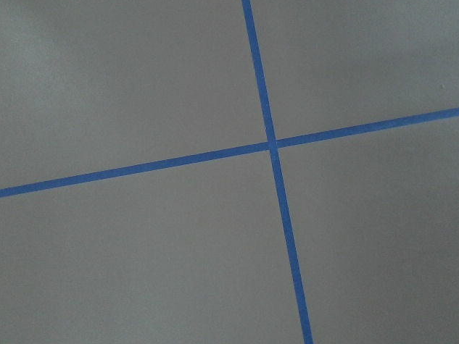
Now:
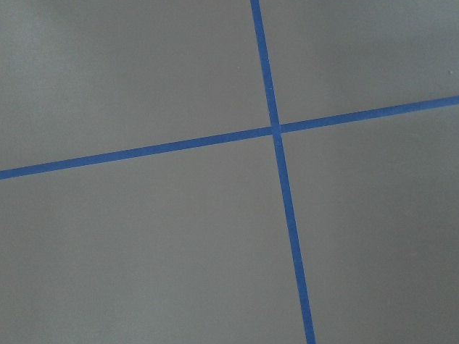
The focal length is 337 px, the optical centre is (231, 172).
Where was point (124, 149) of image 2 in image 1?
[124, 166]
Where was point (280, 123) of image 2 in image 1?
[277, 138]
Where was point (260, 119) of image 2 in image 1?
[257, 135]
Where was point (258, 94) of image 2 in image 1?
[254, 110]
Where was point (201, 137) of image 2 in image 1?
[200, 153]
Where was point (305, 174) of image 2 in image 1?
[302, 188]
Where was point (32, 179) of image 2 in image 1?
[35, 197]
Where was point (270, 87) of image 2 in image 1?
[266, 104]
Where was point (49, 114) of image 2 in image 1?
[52, 132]
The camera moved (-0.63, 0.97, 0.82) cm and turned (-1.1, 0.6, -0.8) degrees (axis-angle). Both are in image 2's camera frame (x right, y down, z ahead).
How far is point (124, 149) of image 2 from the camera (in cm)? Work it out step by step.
In image 1: (124, 166)
Lens distortion: small
Without the rotation = (124, 166) rotated by (1.1, -0.6, 0.8) degrees = (120, 158)
Shift in y = 158 - 149 = 9 px, too small to triangulate
Depth by eye: about 39.3 cm
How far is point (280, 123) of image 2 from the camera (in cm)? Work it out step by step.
In image 1: (277, 138)
Lens distortion: small
Without the rotation = (277, 138) rotated by (1.1, -0.6, 0.8) degrees = (274, 132)
Shift in y = 132 - 123 = 9 px, too small to triangulate
Depth by eye: about 38.7 cm
